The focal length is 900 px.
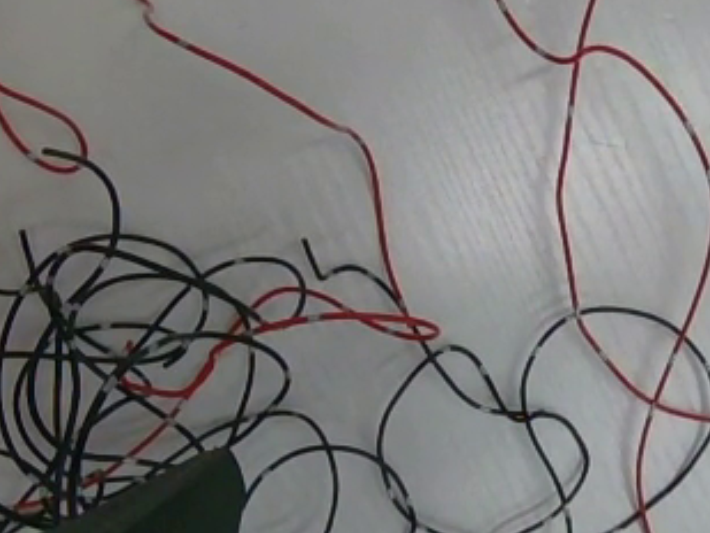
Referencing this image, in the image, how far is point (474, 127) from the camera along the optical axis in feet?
0.794

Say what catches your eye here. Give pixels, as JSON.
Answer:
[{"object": "black strands", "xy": [111, 357]}]

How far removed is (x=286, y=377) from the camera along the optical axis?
9.63 inches

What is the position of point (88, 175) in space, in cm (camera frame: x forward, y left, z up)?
(24.3, 6.6, 2.2)

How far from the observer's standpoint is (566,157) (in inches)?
9.50

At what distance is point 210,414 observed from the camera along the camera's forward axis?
0.809ft

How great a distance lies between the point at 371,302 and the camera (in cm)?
24.5

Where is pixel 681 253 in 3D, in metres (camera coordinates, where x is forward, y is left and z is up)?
(0.244, -0.091, 0.004)

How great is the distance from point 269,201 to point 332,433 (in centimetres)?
6.4

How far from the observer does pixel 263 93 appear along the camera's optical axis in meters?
0.242

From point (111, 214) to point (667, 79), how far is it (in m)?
0.150

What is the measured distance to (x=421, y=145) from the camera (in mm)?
242

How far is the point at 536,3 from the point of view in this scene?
240mm

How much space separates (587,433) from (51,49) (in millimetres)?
170

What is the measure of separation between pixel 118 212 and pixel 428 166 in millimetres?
80
